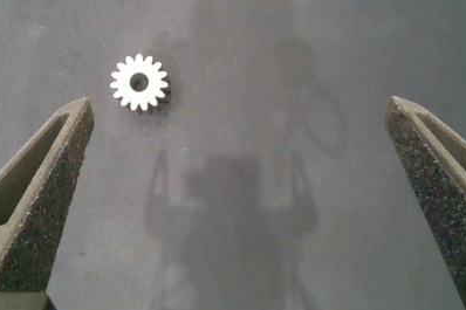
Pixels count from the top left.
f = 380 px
[INFO] the silver round-toothed larger gear near (x=141, y=84) camera range: 12 in.
